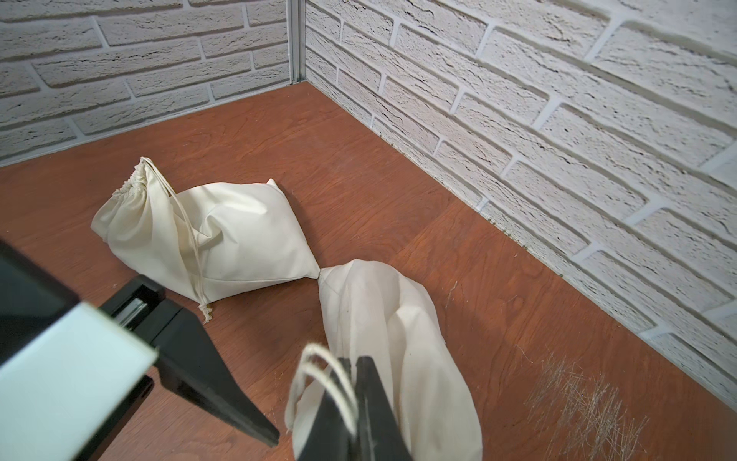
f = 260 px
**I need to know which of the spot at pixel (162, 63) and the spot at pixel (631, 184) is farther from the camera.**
The spot at pixel (162, 63)

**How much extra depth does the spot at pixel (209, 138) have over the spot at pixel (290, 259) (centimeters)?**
18.0 cm

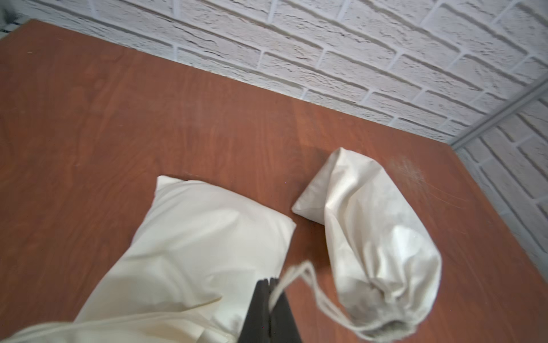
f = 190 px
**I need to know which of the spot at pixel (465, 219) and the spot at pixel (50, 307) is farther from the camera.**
The spot at pixel (465, 219)

